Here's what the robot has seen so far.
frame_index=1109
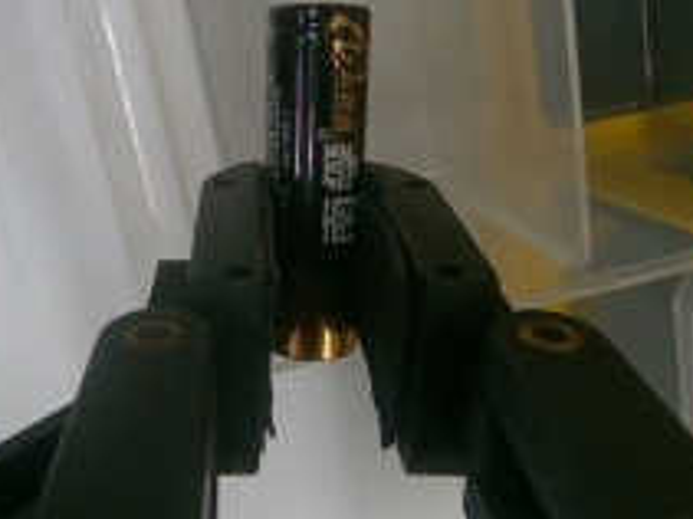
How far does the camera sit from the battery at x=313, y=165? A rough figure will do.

Maybe 10 cm.

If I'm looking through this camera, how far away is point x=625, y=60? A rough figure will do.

Around 22 cm.

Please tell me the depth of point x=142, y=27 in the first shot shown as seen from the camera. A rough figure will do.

19 cm from the camera.

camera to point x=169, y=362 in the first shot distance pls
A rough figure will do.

About 7 cm from the camera.

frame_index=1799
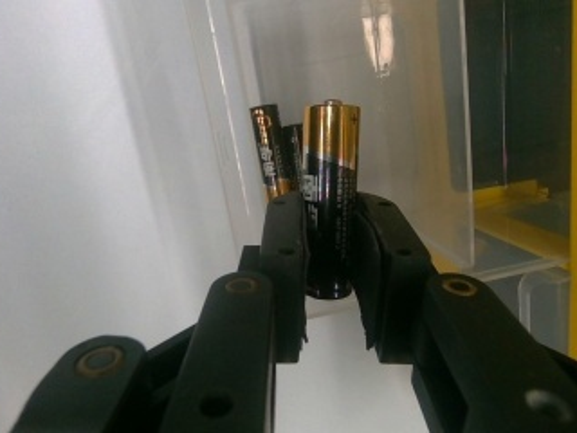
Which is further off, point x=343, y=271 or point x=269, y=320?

Point x=343, y=271, it's more distant.

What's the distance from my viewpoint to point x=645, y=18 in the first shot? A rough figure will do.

Maybe 22 cm.

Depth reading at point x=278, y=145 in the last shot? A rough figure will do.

Point x=278, y=145 in the last shot sits about 18 cm away.

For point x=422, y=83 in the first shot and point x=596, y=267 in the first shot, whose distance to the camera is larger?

Point x=422, y=83 in the first shot is more distant.

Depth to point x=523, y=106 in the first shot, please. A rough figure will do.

21 cm or so.

